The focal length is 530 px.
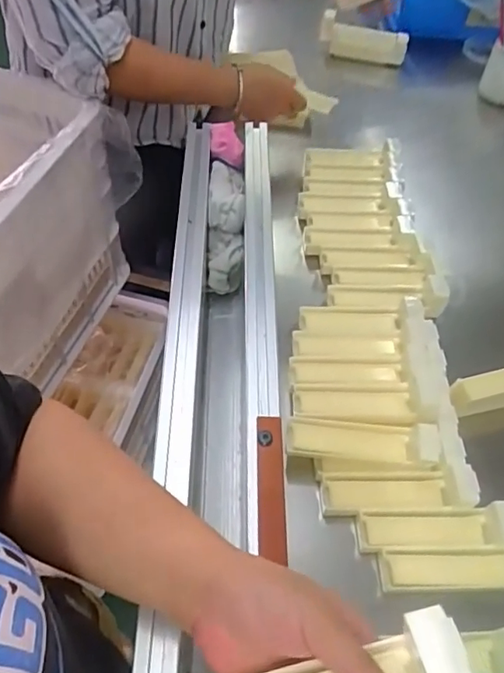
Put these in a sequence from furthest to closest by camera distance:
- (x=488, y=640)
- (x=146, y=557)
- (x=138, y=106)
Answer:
(x=138, y=106), (x=488, y=640), (x=146, y=557)

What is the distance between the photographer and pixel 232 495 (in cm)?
52.5

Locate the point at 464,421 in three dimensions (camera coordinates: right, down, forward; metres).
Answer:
(0.986, 0.391, 2.472)

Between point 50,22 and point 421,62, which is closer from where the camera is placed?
point 50,22

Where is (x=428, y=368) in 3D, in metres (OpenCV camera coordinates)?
(0.181, 0.032, 0.549)

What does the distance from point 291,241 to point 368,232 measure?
10.8cm

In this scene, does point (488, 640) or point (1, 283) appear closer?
point (488, 640)

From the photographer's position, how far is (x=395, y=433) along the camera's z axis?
1.739 ft

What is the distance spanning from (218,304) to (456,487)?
335 mm

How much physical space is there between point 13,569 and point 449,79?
1.219 meters

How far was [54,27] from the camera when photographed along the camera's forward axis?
0.610 m

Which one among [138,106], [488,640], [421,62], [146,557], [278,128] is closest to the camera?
[146,557]

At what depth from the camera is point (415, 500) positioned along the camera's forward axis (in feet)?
1.697

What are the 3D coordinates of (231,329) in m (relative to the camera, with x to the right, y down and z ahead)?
(-0.025, -0.008, 0.640)

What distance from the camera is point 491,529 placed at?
1.618 feet

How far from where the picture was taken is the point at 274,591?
0.893ft

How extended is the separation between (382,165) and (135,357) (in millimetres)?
599

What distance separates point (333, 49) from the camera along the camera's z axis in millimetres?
1050

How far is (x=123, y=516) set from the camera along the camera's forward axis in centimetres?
31.3

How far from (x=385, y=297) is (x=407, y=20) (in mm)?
675

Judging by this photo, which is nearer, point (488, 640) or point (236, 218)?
point (488, 640)

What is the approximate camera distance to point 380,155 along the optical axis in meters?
0.829

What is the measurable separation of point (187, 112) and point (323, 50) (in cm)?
47.6
